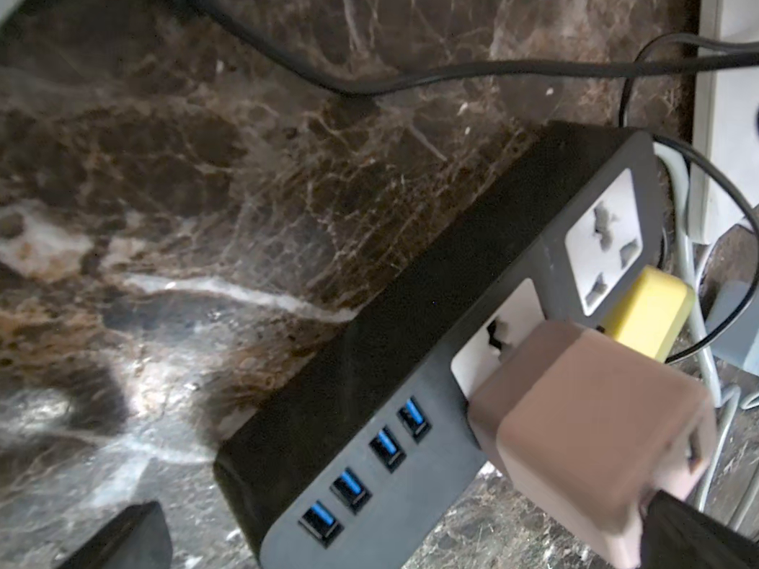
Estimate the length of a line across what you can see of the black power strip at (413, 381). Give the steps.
Actual size ≈ 14.8 cm
Edge pixels: (262, 567), (620, 130)
Apparent size = √((620 - 262)² + (567 - 130)²) = 565 px
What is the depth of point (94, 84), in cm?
9.2
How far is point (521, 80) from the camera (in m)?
0.156
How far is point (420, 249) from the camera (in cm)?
14.9
